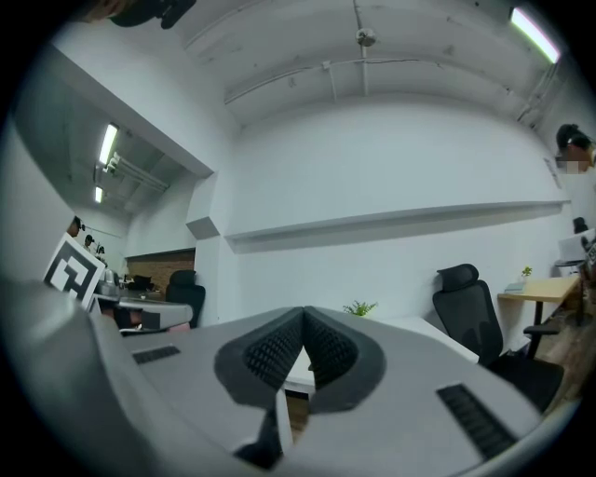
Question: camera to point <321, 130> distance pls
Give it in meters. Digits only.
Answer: 1.24

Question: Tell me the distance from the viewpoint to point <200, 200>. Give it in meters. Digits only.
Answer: 1.25

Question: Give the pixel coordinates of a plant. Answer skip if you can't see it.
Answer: <360, 308>

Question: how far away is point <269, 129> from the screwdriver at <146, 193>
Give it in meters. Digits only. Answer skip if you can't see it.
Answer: skip

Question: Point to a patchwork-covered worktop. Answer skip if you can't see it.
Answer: skip

